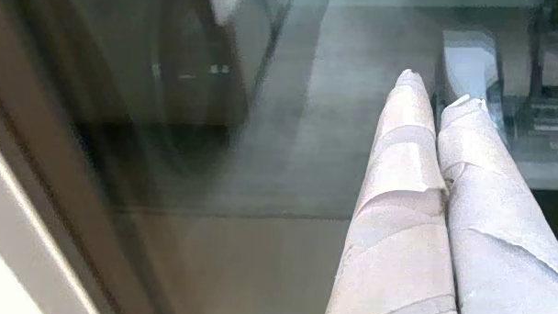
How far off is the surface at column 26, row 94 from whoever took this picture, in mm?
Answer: 733 mm.
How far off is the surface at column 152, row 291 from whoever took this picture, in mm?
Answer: 978 mm.
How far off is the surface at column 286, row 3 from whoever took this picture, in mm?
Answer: 633 mm.
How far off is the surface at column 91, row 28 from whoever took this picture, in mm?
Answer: 690 mm.
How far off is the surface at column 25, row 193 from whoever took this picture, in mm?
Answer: 829 mm.
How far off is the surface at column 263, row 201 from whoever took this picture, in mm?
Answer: 833 mm.
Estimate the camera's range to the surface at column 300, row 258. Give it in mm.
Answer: 898 mm.
